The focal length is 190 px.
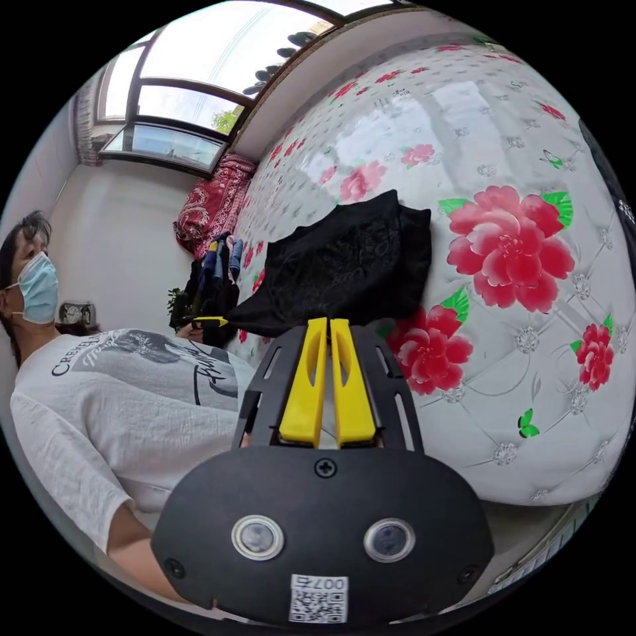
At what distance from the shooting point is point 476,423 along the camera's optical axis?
0.495 feet

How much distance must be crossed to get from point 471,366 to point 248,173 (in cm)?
201.2

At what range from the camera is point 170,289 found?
1441 millimetres

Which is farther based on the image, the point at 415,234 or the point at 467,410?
the point at 415,234

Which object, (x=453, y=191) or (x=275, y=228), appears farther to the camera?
(x=275, y=228)

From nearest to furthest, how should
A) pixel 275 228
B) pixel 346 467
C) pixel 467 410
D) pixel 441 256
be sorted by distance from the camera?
1. pixel 346 467
2. pixel 467 410
3. pixel 441 256
4. pixel 275 228

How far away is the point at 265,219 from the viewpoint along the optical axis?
2.498 feet

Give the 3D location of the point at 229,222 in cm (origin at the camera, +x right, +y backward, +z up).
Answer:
(-76.5, -133.6, 86.8)

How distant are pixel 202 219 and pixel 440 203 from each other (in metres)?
1.712

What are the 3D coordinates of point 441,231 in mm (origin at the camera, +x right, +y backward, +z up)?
(172, -212, 132)

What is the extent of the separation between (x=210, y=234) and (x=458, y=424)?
178.0cm

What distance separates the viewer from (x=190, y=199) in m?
1.171

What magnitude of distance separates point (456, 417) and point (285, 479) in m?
0.225

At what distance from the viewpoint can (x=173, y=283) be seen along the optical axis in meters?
1.457

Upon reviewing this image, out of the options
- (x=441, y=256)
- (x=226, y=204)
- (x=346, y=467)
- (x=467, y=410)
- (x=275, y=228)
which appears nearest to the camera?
(x=346, y=467)

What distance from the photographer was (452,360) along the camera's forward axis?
0.623ft

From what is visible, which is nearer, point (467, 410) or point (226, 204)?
point (467, 410)

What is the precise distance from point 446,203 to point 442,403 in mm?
280

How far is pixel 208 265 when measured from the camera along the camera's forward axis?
80.7 centimetres

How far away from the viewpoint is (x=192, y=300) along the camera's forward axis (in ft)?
3.480

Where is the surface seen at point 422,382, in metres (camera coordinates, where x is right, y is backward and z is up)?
(0.132, -0.214, -0.074)

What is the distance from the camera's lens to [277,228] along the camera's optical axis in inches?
24.86

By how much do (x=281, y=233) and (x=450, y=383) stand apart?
637 millimetres
